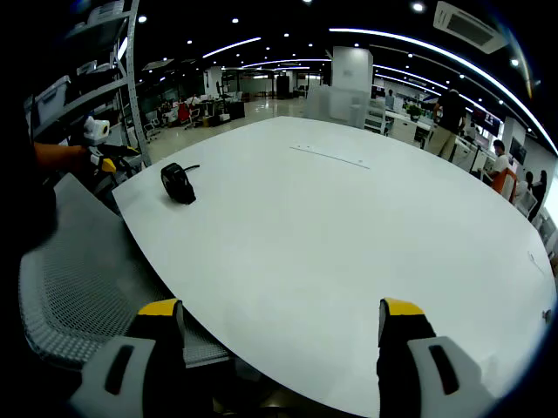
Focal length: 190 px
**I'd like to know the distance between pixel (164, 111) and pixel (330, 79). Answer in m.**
5.768

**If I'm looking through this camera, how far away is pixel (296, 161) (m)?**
0.554

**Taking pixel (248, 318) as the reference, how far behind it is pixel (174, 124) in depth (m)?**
4.374

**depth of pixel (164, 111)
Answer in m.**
4.327

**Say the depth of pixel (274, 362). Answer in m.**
0.161

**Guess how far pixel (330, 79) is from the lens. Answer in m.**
5.101

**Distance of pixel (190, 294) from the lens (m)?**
0.223

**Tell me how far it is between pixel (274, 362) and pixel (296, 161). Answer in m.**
0.519

